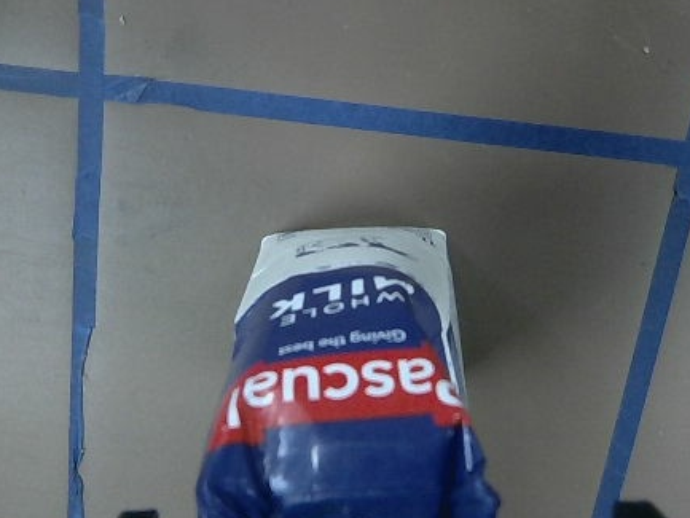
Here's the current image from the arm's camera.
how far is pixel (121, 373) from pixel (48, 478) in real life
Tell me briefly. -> The vector from pixel (48, 478) to pixel (121, 373) has a length of 7 centimetres.
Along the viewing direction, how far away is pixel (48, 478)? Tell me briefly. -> The distance from the camera to pixel (48, 478) is 34 centimetres.
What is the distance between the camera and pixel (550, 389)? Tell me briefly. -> The range from the camera to pixel (550, 389) is 32 centimetres.
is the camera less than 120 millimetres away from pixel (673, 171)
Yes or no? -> no
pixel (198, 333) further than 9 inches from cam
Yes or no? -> yes
